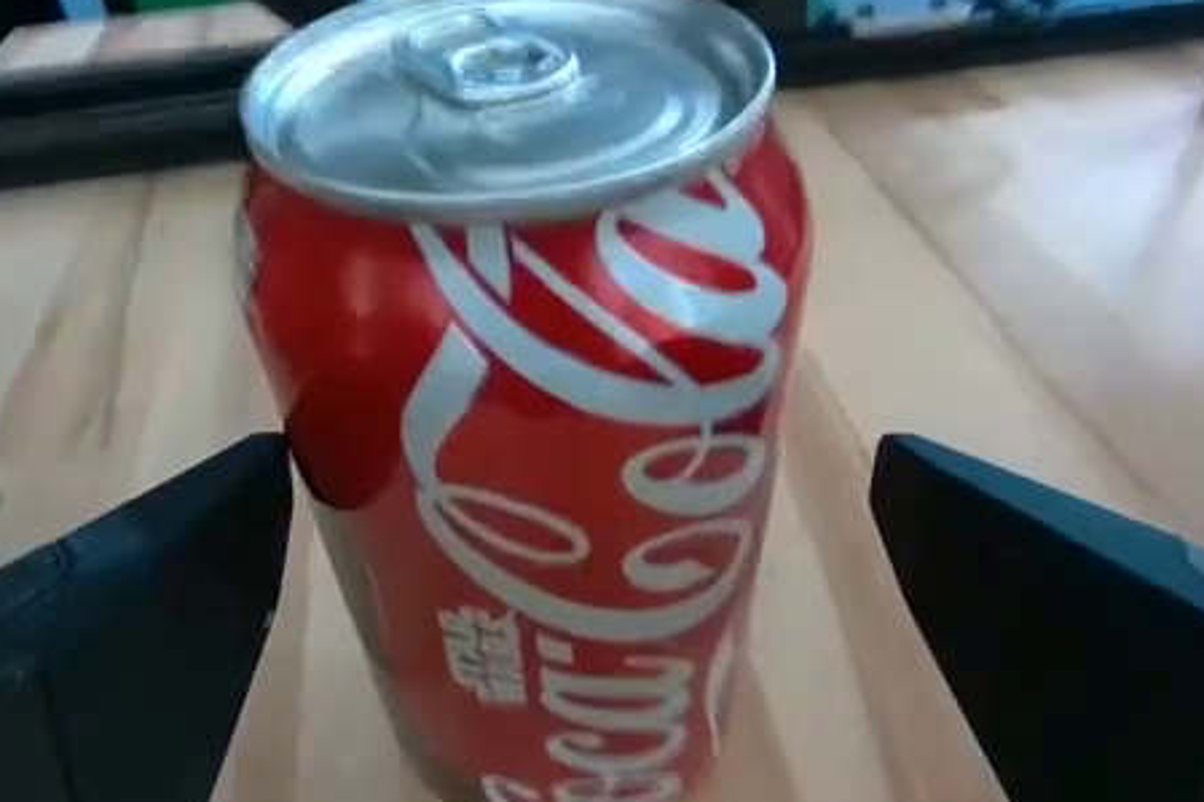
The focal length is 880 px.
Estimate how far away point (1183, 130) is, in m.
0.31
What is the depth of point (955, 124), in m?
0.33
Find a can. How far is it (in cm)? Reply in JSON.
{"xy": [524, 366], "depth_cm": 7.5}
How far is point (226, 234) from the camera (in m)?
0.30
